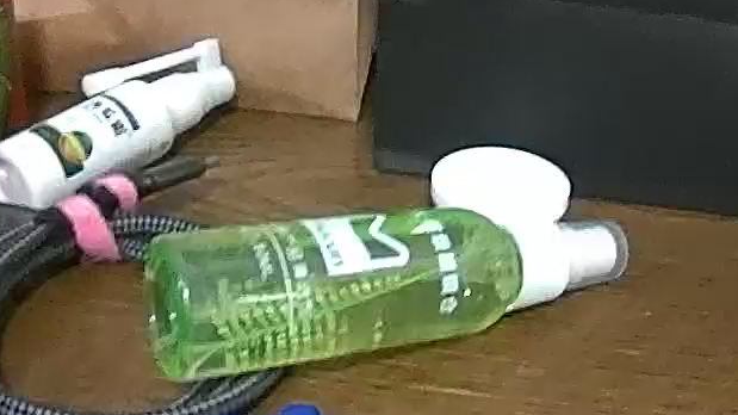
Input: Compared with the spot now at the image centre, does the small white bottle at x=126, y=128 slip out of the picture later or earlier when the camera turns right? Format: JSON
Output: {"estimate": "earlier"}
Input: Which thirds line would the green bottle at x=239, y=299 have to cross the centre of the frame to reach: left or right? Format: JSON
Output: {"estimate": "right"}
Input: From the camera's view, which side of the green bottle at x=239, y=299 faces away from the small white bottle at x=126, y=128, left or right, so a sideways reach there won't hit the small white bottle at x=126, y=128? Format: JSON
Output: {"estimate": "right"}
